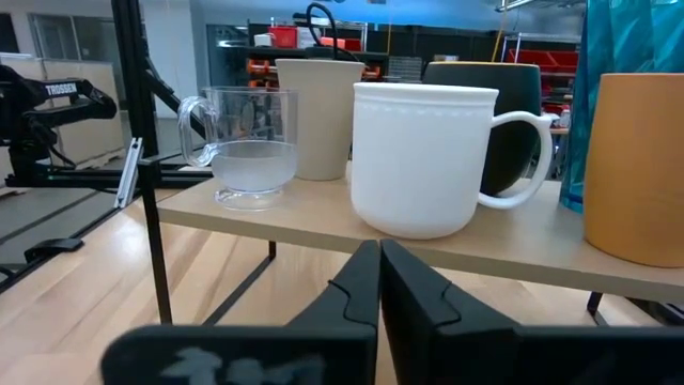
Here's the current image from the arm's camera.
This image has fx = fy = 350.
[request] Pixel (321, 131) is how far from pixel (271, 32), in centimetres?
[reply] ~217.5cm
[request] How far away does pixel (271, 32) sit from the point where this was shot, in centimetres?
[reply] ~220.1cm
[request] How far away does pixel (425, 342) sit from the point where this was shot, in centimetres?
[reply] ~6.2cm
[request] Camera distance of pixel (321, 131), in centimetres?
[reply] ~30.7cm
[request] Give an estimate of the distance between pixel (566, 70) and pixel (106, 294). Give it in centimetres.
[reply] ~514.5cm
